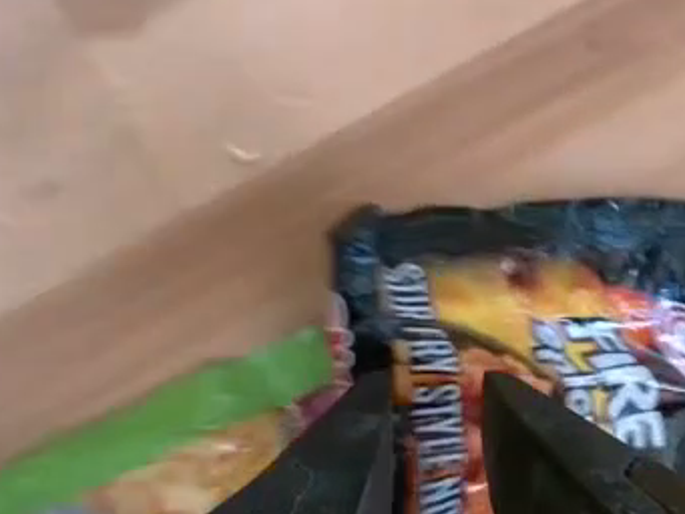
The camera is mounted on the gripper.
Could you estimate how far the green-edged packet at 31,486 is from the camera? Approx. 13.7 cm.
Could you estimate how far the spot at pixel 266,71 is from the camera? Approx. 13.3 cm.
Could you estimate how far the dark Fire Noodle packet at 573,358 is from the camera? Approx. 13.2 cm.
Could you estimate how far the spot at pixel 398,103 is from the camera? Approx. 14.2 cm.
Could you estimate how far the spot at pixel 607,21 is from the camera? Approx. 15.1 cm.
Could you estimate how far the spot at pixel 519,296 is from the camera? Approx. 13.3 cm.
